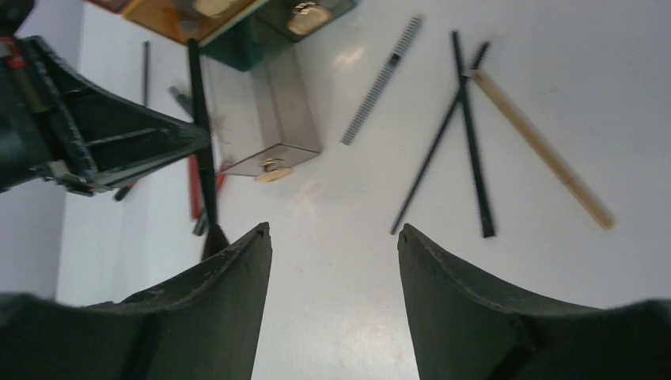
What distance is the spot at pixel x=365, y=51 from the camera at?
34 centimeters

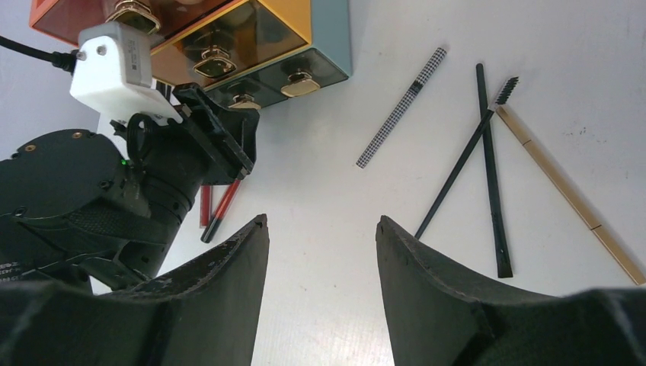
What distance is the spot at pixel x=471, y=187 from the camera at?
27 centimeters

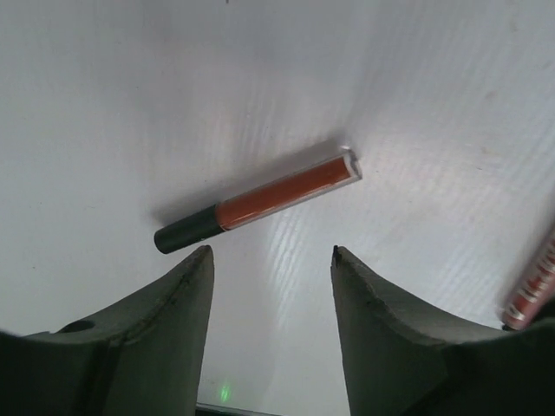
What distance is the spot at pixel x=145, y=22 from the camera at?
13 centimeters

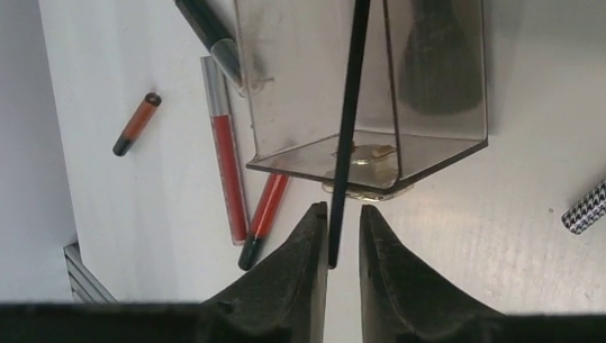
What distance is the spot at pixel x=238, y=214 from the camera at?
35 centimeters

